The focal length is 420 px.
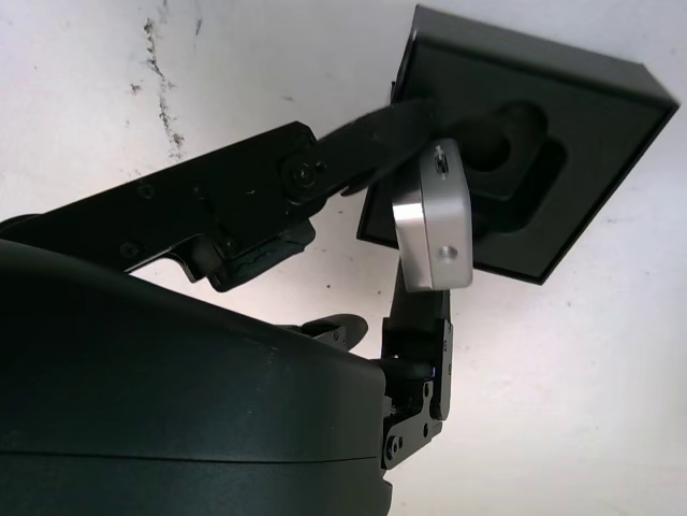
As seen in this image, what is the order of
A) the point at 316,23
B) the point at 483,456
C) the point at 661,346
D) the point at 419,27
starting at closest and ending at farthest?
the point at 419,27 < the point at 316,23 < the point at 661,346 < the point at 483,456

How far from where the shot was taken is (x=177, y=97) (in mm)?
194

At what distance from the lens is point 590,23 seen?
0.149 m

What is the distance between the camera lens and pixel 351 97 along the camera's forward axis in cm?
18.1

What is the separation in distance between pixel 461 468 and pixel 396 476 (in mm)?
78

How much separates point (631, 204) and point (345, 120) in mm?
139

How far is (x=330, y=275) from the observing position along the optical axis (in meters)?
0.261

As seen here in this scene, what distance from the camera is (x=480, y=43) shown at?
0.129 m

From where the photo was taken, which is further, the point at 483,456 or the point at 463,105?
the point at 483,456

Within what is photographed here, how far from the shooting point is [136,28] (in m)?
0.175

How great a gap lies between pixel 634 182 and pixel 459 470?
1.141 ft

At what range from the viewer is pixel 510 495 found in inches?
17.81

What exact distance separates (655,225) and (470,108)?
12.8cm

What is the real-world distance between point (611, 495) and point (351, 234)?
0.400 meters

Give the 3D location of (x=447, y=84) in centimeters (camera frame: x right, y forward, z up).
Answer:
(3.0, 13.4, 5.6)

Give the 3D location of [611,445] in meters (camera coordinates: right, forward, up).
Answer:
(0.217, 0.349, -0.155)

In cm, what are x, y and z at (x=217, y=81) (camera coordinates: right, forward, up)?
(-5.9, 18.5, 7.9)

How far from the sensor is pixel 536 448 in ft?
1.227

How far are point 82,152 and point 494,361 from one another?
28.5 cm

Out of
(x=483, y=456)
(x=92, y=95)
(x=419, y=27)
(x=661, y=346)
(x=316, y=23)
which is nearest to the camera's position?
(x=419, y=27)

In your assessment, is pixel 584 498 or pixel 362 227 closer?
pixel 362 227

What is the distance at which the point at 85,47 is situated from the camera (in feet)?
0.604

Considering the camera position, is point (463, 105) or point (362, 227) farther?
point (362, 227)
